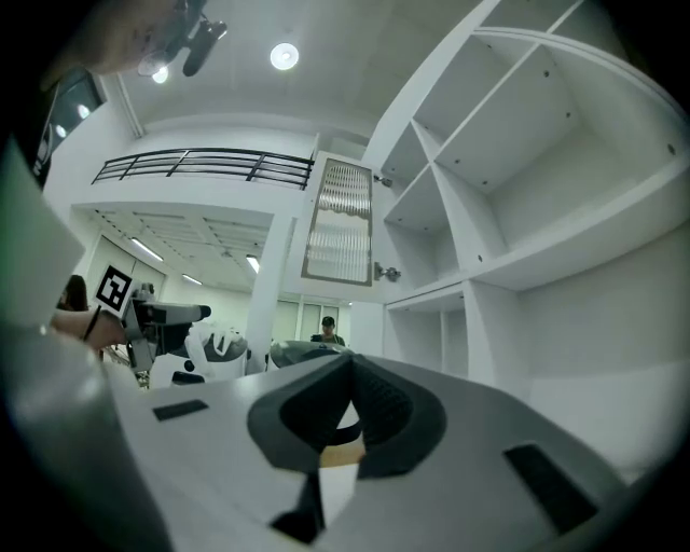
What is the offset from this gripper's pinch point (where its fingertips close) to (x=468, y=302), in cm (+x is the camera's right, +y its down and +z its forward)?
(19.9, -0.8, 12.1)

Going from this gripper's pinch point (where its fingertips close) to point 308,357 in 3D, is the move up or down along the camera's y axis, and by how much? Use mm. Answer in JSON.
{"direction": "down", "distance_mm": 356}

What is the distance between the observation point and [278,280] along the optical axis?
5.061 feet

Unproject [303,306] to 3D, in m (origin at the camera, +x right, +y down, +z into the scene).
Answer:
(-1.612, 1.118, 5.502)

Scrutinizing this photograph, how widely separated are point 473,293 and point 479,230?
0.175 m

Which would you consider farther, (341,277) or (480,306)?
(341,277)

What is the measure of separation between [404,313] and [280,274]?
1.420 metres

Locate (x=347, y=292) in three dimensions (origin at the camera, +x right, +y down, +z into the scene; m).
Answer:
(-0.006, 0.051, 0.462)

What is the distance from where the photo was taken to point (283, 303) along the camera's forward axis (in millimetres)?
5340

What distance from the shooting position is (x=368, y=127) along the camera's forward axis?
3083mm

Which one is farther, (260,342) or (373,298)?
(260,342)

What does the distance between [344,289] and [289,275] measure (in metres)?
0.159

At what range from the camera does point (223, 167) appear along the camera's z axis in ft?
6.133

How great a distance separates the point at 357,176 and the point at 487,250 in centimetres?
57.4

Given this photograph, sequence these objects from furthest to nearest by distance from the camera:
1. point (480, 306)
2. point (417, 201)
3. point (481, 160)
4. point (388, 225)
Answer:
point (388, 225) > point (417, 201) > point (481, 160) > point (480, 306)

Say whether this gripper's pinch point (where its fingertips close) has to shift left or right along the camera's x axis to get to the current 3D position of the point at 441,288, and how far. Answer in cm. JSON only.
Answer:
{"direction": "right", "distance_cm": 18.6}

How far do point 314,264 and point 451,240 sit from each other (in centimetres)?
50.0

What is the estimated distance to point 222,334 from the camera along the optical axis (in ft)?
2.257

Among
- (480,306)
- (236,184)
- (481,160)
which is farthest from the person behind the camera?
(236,184)

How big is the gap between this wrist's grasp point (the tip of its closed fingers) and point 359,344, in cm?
125.3

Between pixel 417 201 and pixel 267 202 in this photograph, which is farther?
pixel 267 202

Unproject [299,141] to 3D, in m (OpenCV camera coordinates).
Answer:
(-1.036, -2.735, 2.713)

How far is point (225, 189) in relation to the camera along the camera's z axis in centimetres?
158.2

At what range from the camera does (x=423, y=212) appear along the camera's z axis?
0.531 metres

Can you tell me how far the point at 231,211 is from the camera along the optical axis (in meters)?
1.639

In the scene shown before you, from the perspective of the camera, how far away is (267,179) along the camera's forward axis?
2.036m

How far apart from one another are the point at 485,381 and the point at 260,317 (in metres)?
1.609
